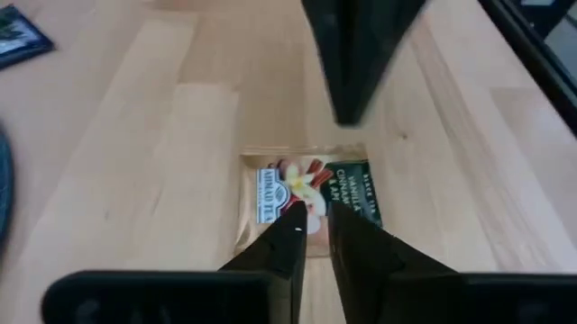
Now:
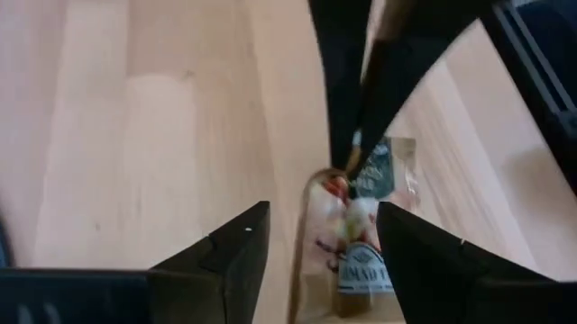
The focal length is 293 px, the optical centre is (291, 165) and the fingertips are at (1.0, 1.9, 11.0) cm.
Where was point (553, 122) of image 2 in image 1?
out of view
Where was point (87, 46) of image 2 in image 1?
[151, 52]
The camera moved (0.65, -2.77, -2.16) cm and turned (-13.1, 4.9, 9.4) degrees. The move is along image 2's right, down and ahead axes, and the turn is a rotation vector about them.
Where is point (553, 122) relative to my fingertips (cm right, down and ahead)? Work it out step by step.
Match in image 1: out of view, so can't triangulate
Estimated depth ≈ 20.1 cm
Right of the camera ≈ 18.2 cm
Down from the camera ≈ -2.9 cm
Offset = (right, down, depth) - fingertips = (18.2, -2.9, 20.1) - (1.0, 1.9, 11.0) = (17.2, -4.8, 9.1) cm
Between the fingers? no
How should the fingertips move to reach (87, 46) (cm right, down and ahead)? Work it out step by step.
Match in image 1: (151, 52)
Lens distortion: small
Without the rotation = (151, 52) rotated by (13.1, -4.9, -9.4) degrees = (73, -10)
Parallax in y = -10 - 46 = -56 px
Pixels from centre = -10 - 165 = -175 px
Depth = (focal length * move down - pixels from centre * move ahead) / parallax = (293 * (-2.77) - (-175) * (-2.16)) / (-56) = (-811.61 - 378) / (-56) = -1189.61 / (-56) = 21.2 cm
Right of the camera ≈ -15.0 cm
Down from the camera ≈ -8.7 cm
Offset = (right, down, depth) - fingertips = (-15.0, -8.7, 21.2) - (1.0, 1.9, 11.0) = (-16.0, -10.6, 10.2) cm
Between the fingers? no
